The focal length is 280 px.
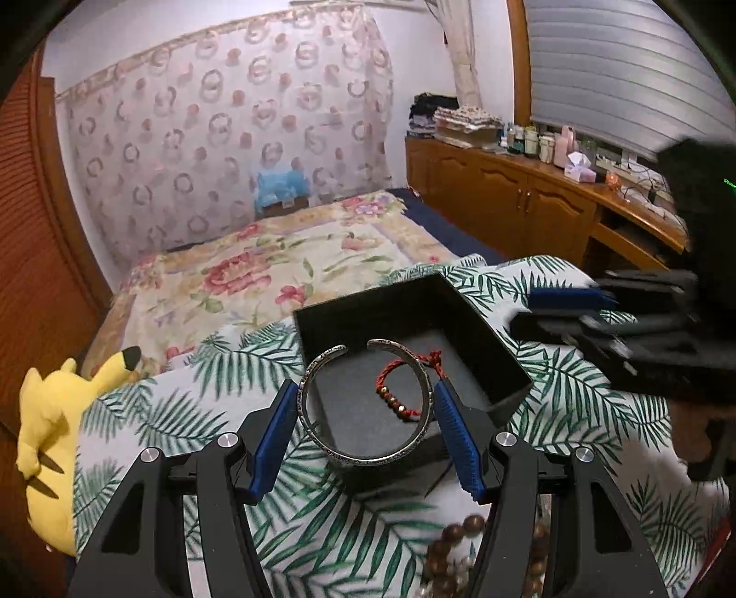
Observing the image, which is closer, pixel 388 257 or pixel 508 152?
pixel 388 257

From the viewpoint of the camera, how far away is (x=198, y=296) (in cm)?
84.5

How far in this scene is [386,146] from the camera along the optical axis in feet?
6.133

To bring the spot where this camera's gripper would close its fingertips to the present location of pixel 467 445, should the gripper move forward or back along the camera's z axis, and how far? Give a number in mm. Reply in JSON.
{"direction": "back", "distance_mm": 53}

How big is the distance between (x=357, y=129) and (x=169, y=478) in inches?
82.74

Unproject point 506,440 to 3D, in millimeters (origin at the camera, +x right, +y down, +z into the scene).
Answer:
(43, 40, 74)

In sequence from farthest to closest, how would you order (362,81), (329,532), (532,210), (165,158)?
1. (362,81)
2. (165,158)
3. (532,210)
4. (329,532)

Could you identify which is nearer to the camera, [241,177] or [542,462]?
[542,462]

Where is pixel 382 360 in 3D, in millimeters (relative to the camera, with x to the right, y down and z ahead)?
(12, 41, 241)

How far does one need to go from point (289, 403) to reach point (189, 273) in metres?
1.129

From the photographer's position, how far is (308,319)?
0.705 ft

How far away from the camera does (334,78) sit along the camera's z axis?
1400mm

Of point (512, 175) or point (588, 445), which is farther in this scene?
point (512, 175)

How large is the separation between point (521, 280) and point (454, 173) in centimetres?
155.4

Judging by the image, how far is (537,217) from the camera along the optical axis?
3.689 feet

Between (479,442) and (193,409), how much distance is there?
23.9 cm

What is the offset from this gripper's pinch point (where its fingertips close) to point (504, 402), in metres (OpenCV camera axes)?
(0.078, 0.016, 0.012)

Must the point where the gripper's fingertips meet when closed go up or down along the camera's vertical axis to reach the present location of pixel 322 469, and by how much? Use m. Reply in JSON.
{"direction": "down", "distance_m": 0.074}

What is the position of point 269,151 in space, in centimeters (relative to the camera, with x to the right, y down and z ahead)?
(-65.5, -108.3, 159.0)

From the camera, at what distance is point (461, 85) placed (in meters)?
1.408

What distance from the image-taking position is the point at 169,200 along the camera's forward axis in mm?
1445

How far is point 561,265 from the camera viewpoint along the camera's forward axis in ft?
1.097

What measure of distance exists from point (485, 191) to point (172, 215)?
2001 millimetres

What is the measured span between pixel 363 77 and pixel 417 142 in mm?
632

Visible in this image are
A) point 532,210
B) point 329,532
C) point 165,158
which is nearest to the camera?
point 329,532

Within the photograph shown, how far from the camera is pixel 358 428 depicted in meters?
0.195

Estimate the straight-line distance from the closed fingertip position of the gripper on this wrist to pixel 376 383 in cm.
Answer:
9.7
